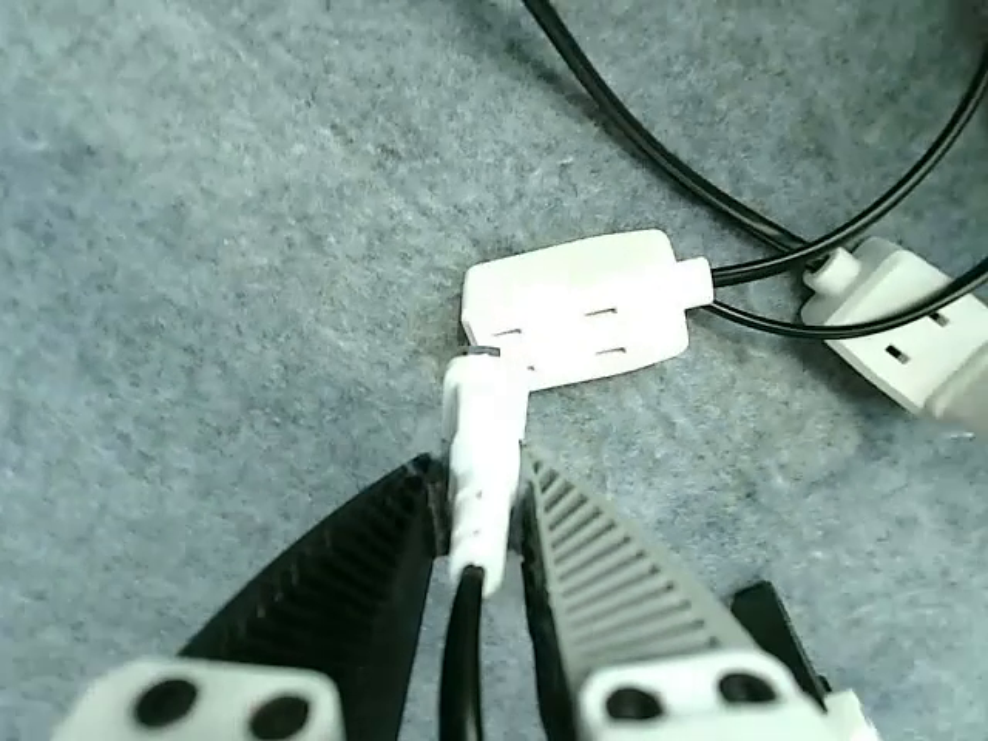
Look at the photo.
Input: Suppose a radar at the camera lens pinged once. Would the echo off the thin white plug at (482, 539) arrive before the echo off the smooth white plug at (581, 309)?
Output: yes
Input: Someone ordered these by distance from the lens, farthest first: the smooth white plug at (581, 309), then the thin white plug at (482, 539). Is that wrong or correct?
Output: correct
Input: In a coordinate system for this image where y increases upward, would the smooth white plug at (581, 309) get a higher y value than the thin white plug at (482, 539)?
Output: yes
